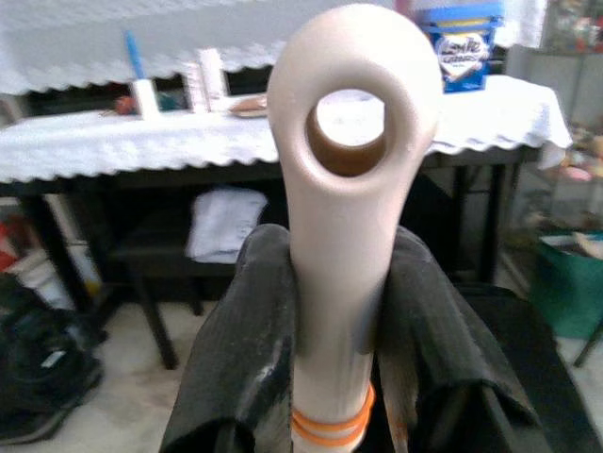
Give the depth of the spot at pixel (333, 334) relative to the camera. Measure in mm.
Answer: 80 mm.
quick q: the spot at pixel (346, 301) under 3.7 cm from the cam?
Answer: No.
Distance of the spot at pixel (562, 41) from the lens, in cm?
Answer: 105.6 cm.
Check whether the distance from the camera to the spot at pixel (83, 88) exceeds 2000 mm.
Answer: No.
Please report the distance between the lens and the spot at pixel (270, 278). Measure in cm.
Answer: 6.9 cm.
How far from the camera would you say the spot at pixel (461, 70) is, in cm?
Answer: 81.6 cm.
